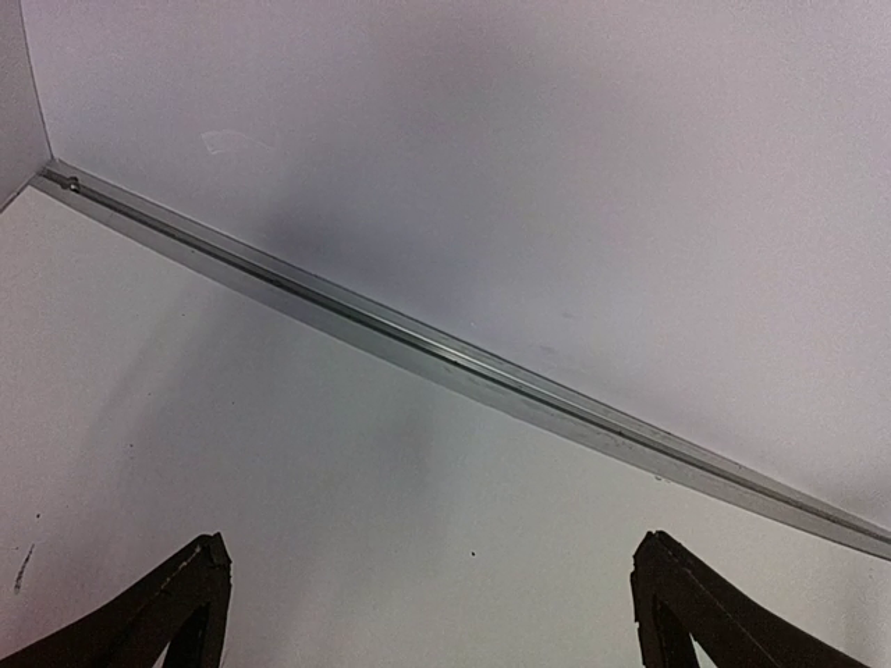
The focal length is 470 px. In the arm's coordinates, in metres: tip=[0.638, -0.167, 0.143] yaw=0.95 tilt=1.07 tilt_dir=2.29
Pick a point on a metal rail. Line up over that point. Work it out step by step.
Metal rail: at (460, 362)
Going straight down, the gripper lands at: (325, 582)
Error right in the image ≈ 0.075 m
Error up in the image ≈ 0.136 m
Image right, in the arm's axes = (cos(yaw), sin(yaw)) = (cos(0.95), sin(0.95)) = (0.582, 0.813)
Image up, in the arm's axes = (-sin(yaw), cos(yaw)) = (-0.813, 0.582)
Move = error right × image right + error up × image up = 0.075 × (0.582, 0.813) + 0.136 × (-0.813, 0.582) = (-0.067, 0.140) m
Target = tip + move = (0.638, -0.167) + (-0.067, 0.140) = (0.571, -0.027) m
Distance to move = √((-0.067)² + 0.140²) = 0.155 m
Lined up before the move (within 0.02 m)? 0.155 ≥ 0.02, so no
